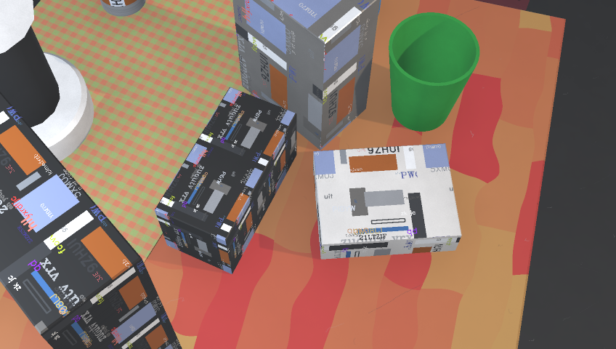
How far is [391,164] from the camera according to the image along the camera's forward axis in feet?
2.282

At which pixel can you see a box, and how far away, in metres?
(385, 201), 0.679 metres

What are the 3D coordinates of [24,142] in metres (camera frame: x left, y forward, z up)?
(0.137, 0.394, 0.015)

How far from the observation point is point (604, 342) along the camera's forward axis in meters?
1.366

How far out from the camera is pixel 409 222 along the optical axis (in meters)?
0.670

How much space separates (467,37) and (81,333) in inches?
17.35

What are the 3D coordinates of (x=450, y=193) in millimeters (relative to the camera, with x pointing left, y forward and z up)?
(-119, 683, -15)

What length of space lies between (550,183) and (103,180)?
1.004 metres

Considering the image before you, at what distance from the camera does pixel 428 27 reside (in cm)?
71.2

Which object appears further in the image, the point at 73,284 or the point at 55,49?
the point at 55,49

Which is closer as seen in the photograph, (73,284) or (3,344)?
(73,284)

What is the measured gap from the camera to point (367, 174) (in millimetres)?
691

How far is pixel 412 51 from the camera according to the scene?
0.731m

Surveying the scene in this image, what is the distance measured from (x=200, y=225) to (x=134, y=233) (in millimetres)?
98

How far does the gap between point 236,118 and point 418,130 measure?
0.177 meters

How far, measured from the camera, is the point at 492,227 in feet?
2.312

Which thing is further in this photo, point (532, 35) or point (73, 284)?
point (532, 35)

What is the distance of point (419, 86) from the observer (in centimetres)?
67.2
